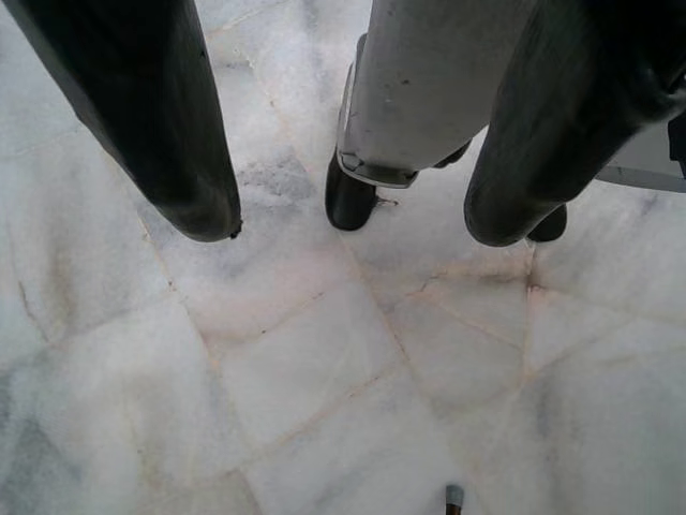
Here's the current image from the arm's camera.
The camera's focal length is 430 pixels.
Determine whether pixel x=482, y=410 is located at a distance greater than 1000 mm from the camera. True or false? False
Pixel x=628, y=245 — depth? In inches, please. 25 in
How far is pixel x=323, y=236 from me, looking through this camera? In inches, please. 24 in
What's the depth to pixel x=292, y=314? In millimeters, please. 609 mm
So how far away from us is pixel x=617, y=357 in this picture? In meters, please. 0.61 m
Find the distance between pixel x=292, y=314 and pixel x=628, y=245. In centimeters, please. 50 cm
